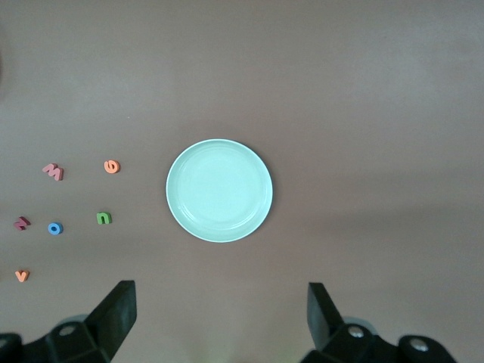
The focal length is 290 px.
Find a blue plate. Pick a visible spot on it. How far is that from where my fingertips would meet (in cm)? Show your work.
Where the fingertips would meet: pixel (224, 289), depth ≈ 16.4 cm
Blue plate: pixel (219, 184), depth ≈ 55.9 cm
Ahead = object depth − fingertip depth = 55.9 − 16.4 = 39.5 cm
Right of the fingertips ≈ -3.5 cm
Down from the fingertips ≈ -5.6 cm
Straight-line distance = √(ahead² + right² + down²) = √(39.5² + (-3.5)² + (-5.6)²) = 40.0 cm
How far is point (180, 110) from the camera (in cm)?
53.8
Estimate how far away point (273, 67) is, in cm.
51.6
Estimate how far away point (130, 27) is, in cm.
51.2
